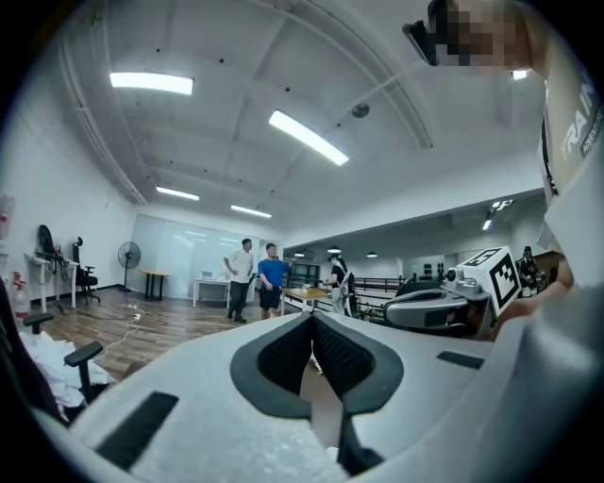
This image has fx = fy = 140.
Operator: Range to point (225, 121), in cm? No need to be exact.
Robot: 196 cm
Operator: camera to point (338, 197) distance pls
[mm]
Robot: 3437 mm
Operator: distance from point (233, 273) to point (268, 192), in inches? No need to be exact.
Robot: 103 in
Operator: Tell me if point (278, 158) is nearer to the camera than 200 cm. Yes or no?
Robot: No
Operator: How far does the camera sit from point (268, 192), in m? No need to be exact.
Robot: 4.22 m
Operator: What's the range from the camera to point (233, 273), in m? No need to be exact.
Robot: 2.81 m
